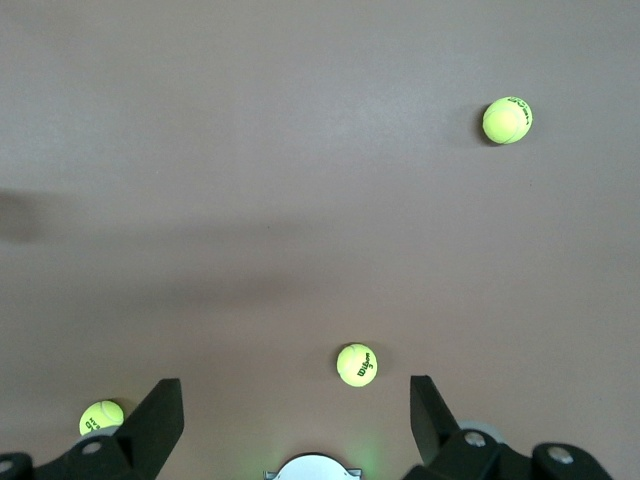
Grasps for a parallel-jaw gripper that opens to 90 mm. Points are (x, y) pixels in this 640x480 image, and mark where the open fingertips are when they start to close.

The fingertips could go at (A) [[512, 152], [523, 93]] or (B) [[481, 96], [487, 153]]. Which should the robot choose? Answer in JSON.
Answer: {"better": "A", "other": "slips"}

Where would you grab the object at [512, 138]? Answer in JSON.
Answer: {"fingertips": [[501, 92], [507, 149]]}

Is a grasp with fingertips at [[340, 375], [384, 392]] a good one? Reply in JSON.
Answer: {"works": false, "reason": "slips"}

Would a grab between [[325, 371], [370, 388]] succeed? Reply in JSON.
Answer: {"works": false, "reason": "slips"}

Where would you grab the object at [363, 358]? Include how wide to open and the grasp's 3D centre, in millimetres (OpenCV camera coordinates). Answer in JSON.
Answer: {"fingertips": [[332, 366], [381, 358]], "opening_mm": 85, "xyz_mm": [59, 205, 656]}

